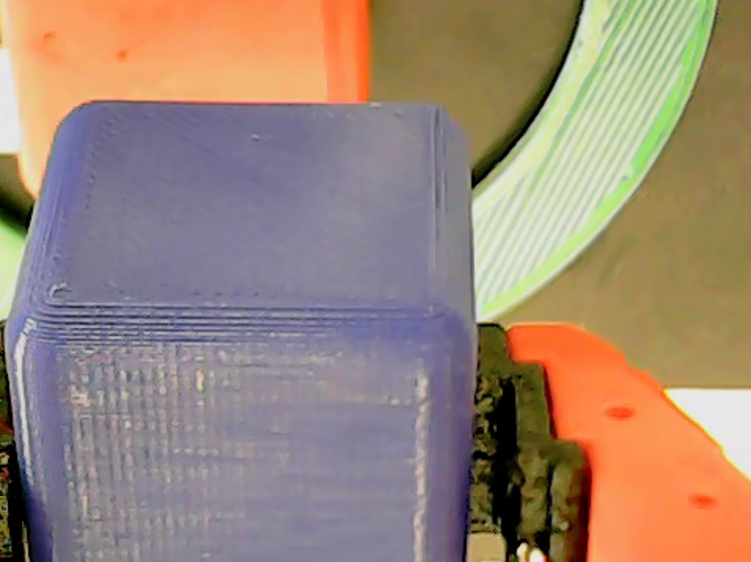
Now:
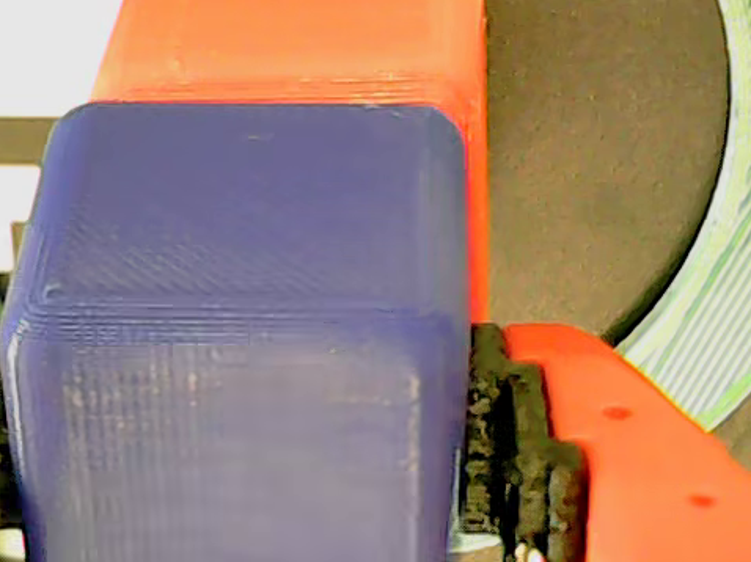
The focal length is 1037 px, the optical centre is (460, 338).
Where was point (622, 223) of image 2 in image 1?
[495, 44]
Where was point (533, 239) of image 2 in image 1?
[413, 59]
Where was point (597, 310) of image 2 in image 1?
[474, 128]
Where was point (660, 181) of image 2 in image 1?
[528, 4]
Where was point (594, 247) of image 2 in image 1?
[470, 66]
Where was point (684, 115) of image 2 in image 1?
out of view
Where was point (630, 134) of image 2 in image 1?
out of view
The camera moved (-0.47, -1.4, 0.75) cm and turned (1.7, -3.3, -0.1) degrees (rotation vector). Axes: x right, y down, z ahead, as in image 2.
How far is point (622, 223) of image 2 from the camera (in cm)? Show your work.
Match in image 1: (495, 44)
Lens distortion: small
With the camera's turn undone = (495, 44) rotated by (-1.7, 3.3, 0.1) degrees = (555, 76)
Parallax in y = 76 - 223 = -147 px
Pixels from centre = 76 - 338 = -262 px
Depth = (focal length * move down - pixels from centre * move ahead) / parallax = (1037 * (-1.4) - (-262) * 0.75) / (-147) = (-1451.8 - (-196.5)) / (-147) = -1255.3 / (-147) = 8.5 cm
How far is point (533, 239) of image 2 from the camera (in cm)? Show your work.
Match in image 1: (413, 59)
Lens distortion: small
With the camera's turn undone = (413, 59) rotated by (-1.7, 3.3, 0.1) degrees = (473, 92)
Parallax in y = 92 - 239 = -147 px
Pixels from centre = 92 - 338 = -246 px
Depth = (focal length * move down - pixels from centre * move ahead) / parallax = (1037 * (-1.4) - (-246) * 0.75) / (-147) = (-1451.8 - (-184.5)) / (-147) = -1267.3 / (-147) = 8.6 cm
